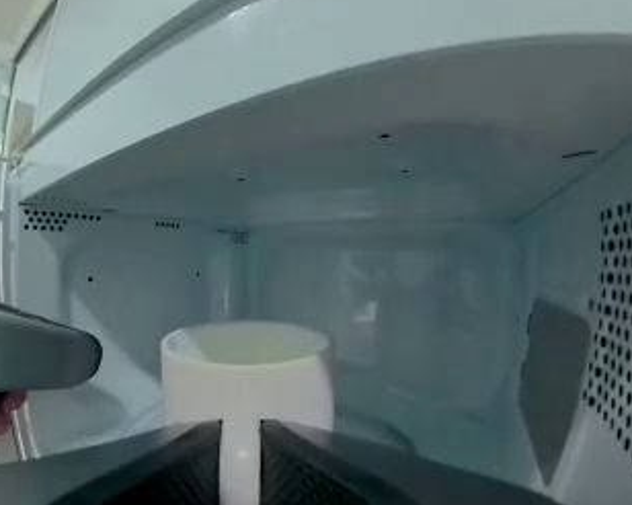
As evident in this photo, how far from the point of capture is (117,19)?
2.309 ft

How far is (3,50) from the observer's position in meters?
1.386

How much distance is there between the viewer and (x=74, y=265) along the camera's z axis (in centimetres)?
20.1

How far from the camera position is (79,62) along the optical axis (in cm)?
82.2

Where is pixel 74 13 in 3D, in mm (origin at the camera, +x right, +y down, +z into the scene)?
(-965, -1073, 900)

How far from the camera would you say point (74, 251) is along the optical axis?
200mm

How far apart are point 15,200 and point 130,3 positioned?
3.067 feet

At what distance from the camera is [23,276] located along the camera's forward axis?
16.2 cm

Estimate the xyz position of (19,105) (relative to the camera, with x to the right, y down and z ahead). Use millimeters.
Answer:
(-2120, -1170, 1546)

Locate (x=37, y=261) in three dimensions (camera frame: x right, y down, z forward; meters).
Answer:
(-0.203, 0.004, 0.172)

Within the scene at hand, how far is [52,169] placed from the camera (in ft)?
0.427

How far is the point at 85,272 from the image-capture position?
0.685 feet

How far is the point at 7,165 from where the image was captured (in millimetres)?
147
